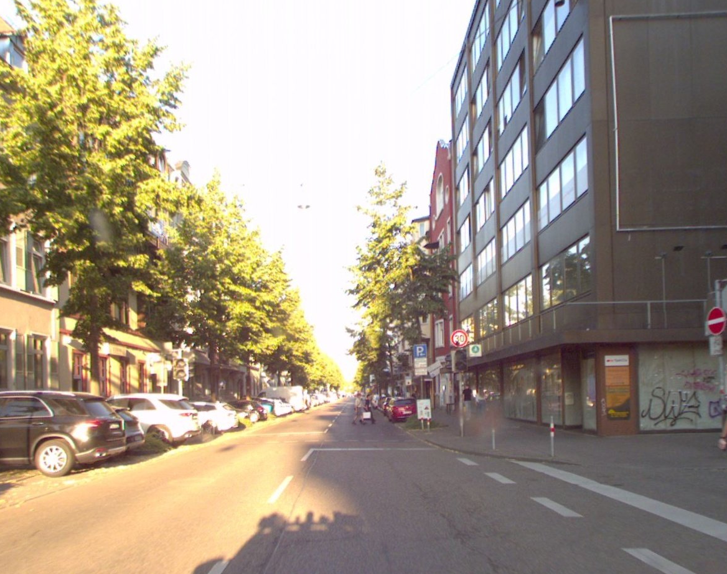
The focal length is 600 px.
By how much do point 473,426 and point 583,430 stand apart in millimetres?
6409

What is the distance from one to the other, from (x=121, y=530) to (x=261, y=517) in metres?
1.62

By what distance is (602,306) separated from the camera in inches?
722

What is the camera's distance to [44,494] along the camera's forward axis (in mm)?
9519

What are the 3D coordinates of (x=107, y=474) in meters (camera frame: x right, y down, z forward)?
(-5.35, 3.85, 11.90)

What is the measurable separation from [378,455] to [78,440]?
7.02 metres

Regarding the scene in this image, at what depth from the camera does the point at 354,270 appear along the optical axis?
97.3 feet

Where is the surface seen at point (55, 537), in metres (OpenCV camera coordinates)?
(-3.42, 2.72, 6.18)

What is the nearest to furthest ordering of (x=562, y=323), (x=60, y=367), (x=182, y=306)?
1. (x=562, y=323)
2. (x=60, y=367)
3. (x=182, y=306)

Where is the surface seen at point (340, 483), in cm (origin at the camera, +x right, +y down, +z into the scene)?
(-40, 331, 988)

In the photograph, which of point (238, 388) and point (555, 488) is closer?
point (555, 488)

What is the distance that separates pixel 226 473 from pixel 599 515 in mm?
7325

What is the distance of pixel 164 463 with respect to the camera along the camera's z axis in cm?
1399

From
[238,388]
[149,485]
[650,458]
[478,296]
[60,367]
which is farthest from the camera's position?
[238,388]

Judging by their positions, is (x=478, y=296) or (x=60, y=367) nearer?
(x=60, y=367)

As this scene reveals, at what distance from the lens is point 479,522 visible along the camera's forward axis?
6.69 metres

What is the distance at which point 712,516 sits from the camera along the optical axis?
6.83m

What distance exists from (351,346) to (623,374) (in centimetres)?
3549

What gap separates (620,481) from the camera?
9.96 metres

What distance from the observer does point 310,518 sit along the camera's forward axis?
7.07 m

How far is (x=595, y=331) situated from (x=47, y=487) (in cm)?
1450

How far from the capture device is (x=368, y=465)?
12.6 metres

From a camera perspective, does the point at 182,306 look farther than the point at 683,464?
Yes
